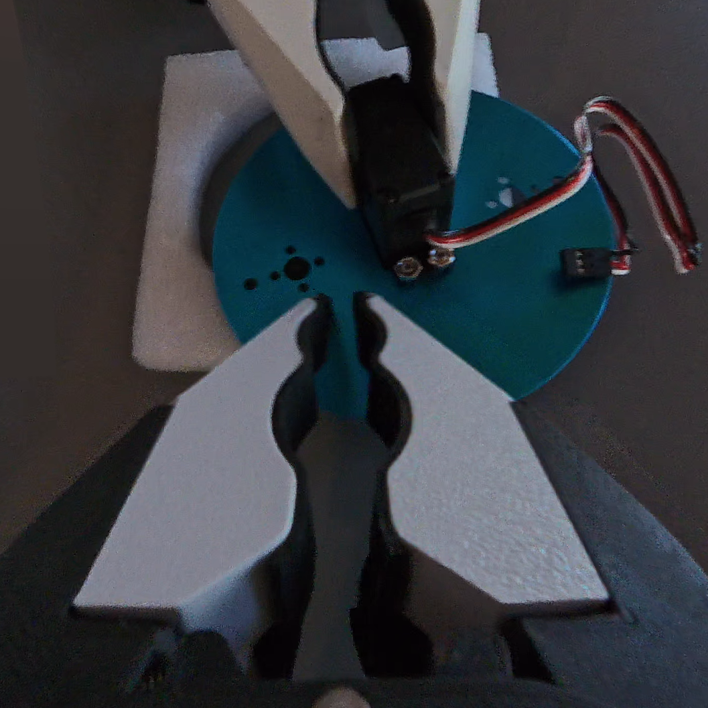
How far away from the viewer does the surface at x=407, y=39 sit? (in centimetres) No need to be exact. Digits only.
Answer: 14
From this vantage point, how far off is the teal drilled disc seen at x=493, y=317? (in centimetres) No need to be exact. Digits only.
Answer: 15
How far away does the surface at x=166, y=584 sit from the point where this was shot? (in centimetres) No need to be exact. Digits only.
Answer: 7
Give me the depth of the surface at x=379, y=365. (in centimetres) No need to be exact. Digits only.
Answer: 11
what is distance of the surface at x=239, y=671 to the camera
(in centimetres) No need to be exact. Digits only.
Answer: 6
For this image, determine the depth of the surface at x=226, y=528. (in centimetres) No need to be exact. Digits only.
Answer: 7
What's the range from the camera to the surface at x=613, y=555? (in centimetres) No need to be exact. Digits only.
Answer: 7
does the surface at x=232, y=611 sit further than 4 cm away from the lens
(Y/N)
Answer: Y
